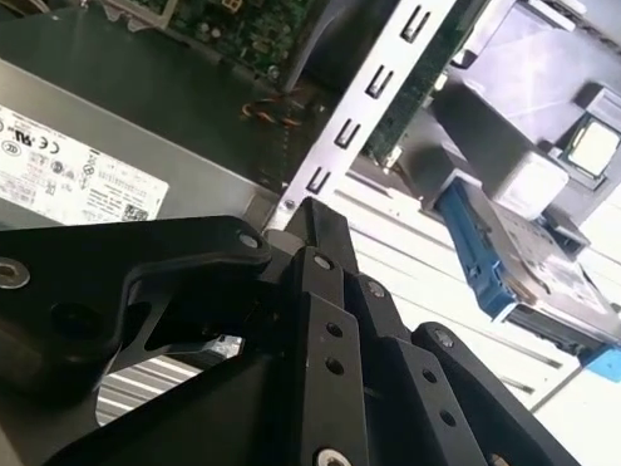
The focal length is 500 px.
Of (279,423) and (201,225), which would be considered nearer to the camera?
(279,423)

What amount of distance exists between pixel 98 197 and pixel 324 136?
10.6cm

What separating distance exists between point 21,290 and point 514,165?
0.211 meters

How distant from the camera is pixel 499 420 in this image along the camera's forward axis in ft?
0.313

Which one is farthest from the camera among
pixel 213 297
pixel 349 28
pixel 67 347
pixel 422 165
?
pixel 422 165

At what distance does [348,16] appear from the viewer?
0.184 m

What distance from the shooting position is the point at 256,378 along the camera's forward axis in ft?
0.266

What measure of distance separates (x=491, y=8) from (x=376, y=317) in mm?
205

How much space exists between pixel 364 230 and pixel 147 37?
0.214m

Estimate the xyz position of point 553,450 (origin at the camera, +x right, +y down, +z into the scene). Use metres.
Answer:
(0.044, 0.039, 0.088)

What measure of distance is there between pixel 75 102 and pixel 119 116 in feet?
0.058

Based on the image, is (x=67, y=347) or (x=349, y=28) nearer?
(x=67, y=347)

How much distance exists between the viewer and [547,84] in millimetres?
340

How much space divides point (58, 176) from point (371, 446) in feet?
0.622

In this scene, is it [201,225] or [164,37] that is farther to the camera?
[164,37]

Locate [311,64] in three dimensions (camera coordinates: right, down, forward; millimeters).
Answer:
(0, -66, 195)

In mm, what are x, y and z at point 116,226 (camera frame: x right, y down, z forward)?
(-36, -1, 92)

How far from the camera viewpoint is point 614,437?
5.547 feet

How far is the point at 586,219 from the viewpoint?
15.60 inches

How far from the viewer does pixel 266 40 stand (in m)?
0.321

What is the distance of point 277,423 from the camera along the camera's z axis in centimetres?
7.2

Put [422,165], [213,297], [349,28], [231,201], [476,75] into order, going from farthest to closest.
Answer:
[422,165]
[476,75]
[231,201]
[349,28]
[213,297]

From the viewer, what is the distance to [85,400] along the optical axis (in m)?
0.070
